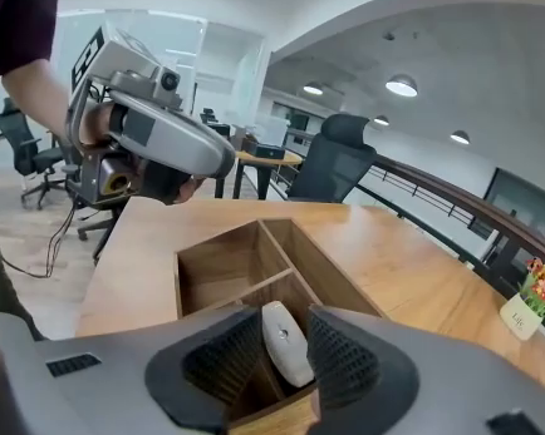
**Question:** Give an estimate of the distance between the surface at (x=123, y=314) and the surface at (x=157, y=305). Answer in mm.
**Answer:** About 56 millimeters.

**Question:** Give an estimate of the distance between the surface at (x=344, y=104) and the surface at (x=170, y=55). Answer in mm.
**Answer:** About 5223 millimeters.

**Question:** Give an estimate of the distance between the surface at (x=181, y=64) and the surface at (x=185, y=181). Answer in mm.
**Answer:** About 3762 millimeters.

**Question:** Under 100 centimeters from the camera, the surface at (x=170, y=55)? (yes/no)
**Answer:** No

